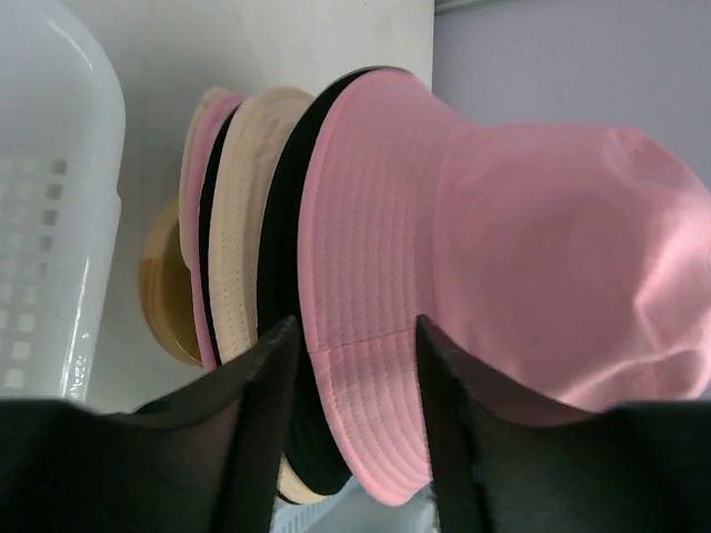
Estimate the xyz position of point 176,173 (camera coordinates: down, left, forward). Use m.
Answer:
(-0.071, 0.130, 0.309)

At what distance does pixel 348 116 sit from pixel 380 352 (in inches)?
4.48

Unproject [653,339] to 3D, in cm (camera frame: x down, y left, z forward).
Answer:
(2.6, -11.5, 16.3)

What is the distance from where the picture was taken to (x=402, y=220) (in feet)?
0.652

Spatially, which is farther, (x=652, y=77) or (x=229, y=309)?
(x=652, y=77)

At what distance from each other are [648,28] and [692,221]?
79.9 cm

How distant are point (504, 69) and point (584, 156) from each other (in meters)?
0.777

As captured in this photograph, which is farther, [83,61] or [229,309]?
[229,309]

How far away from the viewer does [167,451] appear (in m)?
0.046

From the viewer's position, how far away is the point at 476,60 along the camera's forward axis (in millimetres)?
870

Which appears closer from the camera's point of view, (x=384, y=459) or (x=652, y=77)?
(x=384, y=459)

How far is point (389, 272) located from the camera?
19.4cm

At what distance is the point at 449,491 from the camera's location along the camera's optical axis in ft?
0.284

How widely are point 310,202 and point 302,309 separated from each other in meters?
0.047

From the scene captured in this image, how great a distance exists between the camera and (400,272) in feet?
0.638

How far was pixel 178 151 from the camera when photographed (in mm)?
309

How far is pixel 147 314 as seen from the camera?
327 millimetres

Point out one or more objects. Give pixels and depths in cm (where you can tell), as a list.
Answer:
- wooden stand (164, 293): 32.2 cm
- white basket (44, 179)
- cream hat (247, 200): 20.7 cm
- black hat (287, 200): 20.5 cm
